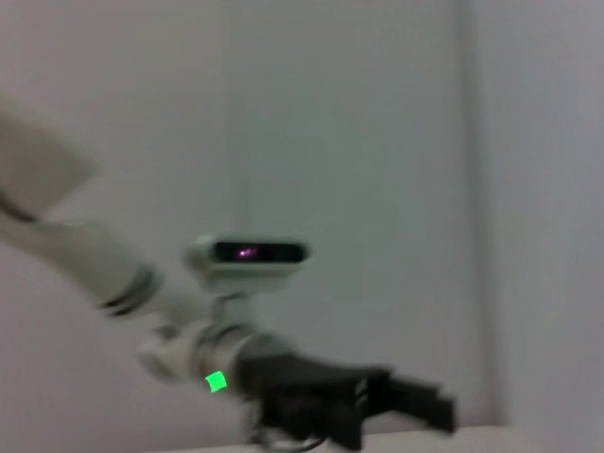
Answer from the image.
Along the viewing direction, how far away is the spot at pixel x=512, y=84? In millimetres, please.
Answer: roughly 761mm
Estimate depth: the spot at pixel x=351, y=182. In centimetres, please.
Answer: roughly 81.3cm
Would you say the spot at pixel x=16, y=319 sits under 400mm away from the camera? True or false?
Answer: false
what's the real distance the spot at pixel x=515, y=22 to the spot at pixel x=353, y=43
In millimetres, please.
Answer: roughly 215mm
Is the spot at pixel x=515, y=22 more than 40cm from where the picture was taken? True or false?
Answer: true
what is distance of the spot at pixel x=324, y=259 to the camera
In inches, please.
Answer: roughly 31.7in
